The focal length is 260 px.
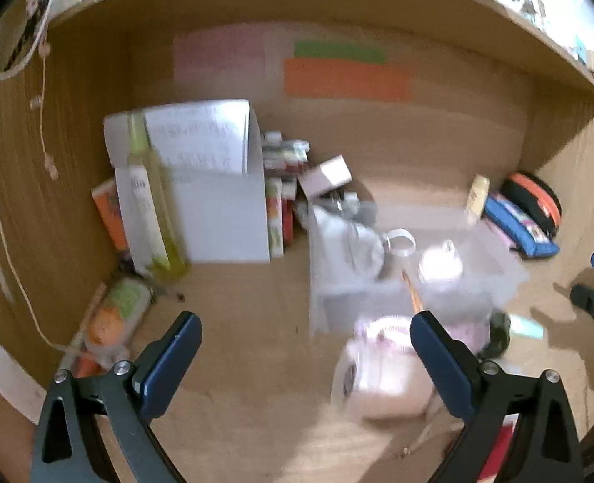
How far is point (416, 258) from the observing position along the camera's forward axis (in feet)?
1.143

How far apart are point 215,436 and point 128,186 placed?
0.294 metres

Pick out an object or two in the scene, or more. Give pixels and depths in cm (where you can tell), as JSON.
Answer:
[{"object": "clear plastic box", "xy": [411, 271]}, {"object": "pink-and-white roll", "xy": [373, 368], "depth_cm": 15.0}, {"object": "crumpled clear bag", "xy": [360, 242]}, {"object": "yellow-green bottle", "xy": [152, 197], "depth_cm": 25.2}, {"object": "white folder", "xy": [223, 204], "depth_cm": 30.7}]

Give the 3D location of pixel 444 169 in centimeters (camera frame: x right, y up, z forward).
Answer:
(28.0, 13.7, 41.7)

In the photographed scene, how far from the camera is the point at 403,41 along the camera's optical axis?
288mm

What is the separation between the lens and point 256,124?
237mm

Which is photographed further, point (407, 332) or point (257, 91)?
point (257, 91)

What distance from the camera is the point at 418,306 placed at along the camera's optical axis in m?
0.186

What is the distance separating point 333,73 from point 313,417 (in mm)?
432

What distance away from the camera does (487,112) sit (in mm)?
344

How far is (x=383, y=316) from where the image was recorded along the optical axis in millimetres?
230

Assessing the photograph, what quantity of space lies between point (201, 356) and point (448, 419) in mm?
242

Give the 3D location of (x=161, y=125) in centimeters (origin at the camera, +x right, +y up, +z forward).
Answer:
(-14.4, 12.3, 22.4)

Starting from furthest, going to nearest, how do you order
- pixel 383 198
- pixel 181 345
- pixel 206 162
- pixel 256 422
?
pixel 383 198
pixel 206 162
pixel 256 422
pixel 181 345

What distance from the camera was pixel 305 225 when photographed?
0.367 meters

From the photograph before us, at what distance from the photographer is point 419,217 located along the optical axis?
0.337 m

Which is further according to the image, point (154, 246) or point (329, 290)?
point (154, 246)

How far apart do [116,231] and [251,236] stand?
19.8 centimetres
